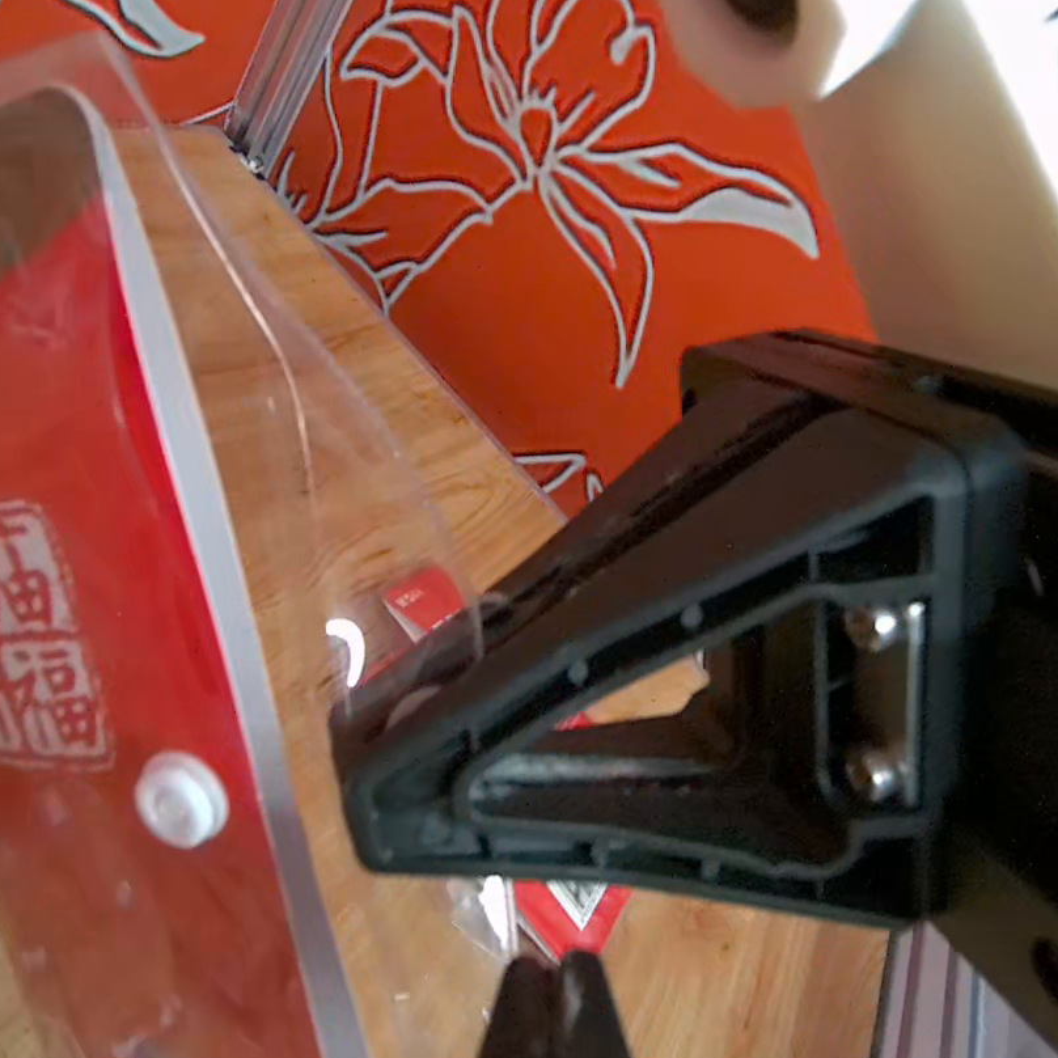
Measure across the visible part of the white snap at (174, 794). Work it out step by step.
Physical size ~ 1.3 cm
Edge pixels: (145, 764), (215, 835)
Size in the image = sqrt((215 - 145)**2 + (835 - 764)**2) = 100 px
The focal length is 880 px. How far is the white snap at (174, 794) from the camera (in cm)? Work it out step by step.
Depth = focal length * physical size / size in the image = 880 * 1.3 / 100 = 11.4 cm
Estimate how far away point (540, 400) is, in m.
0.70
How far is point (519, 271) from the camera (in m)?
0.68
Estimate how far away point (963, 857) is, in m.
0.12
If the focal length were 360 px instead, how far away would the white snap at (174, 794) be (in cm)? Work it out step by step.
Depth = focal length * physical size / size in the image = 360 * 1.3 / 100 = 4.7 cm
